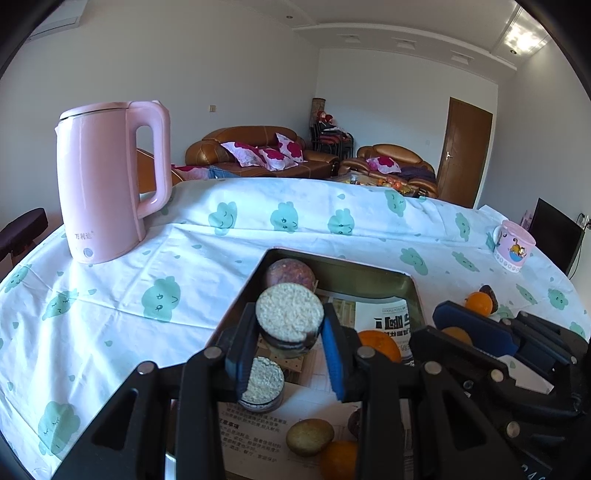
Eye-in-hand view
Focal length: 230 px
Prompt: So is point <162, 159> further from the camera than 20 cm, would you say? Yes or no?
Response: yes

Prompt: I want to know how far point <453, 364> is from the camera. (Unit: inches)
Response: 2.6 in

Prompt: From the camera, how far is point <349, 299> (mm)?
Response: 231 mm

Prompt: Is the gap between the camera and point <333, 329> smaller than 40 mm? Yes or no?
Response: no

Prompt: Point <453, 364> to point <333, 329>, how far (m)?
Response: 0.058 m

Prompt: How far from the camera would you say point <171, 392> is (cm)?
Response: 6.3 cm

